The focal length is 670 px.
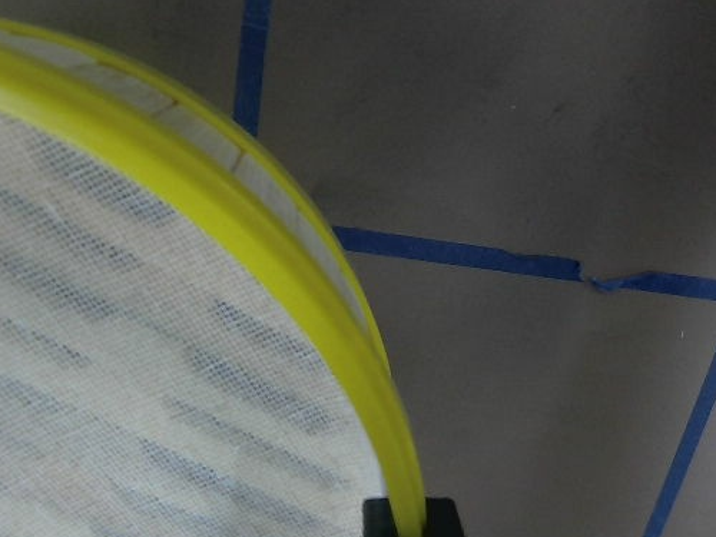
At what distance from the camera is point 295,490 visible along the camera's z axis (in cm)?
16.7

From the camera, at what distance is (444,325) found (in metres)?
0.30

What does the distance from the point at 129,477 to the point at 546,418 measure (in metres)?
0.21

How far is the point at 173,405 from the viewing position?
0.16 metres

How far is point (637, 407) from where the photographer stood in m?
0.32

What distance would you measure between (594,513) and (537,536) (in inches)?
1.25

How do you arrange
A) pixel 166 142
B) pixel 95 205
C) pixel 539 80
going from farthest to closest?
pixel 539 80 → pixel 95 205 → pixel 166 142

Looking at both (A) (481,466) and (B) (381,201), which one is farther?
(A) (481,466)

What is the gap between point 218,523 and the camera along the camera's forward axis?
170 millimetres

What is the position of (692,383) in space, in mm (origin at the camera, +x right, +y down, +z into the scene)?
(161, 55, 319)

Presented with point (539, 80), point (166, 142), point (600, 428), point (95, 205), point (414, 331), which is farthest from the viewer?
point (600, 428)

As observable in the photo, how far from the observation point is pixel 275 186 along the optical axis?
136 mm

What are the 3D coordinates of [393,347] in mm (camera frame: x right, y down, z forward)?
(16, 35, 298)

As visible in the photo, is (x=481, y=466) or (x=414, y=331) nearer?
(x=414, y=331)

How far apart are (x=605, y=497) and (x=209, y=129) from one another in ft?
0.96

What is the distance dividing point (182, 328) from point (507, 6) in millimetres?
182

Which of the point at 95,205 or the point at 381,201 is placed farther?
the point at 381,201

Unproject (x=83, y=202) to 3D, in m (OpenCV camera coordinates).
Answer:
(-0.058, -0.014, 0.141)

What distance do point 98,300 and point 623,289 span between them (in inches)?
9.13

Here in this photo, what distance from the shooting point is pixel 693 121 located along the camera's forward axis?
10.90 inches

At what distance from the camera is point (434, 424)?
1.028 ft

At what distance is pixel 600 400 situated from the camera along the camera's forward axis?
31.7cm

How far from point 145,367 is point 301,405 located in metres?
0.04
